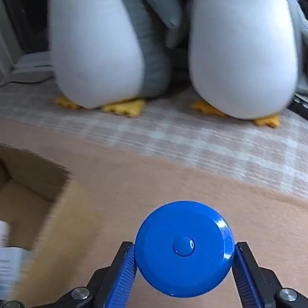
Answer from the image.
The estimated depth of the round blue disc-shaped case at (184, 248) from the camera is 10 cm.
The estimated depth of pixel (120, 164) from the camera is 25 cm.
The estimated depth of pixel (153, 244) from the camera is 11 cm.
The estimated depth of the box at (57, 211) from the camera is 14 cm.
The estimated depth of pixel (22, 173) from the camera is 23 cm.
The estimated depth of pixel (278, 166) from the camera is 22 cm.
The camera's distance to pixel (95, 203) is greater than its distance to pixel (80, 303) by 15 cm.
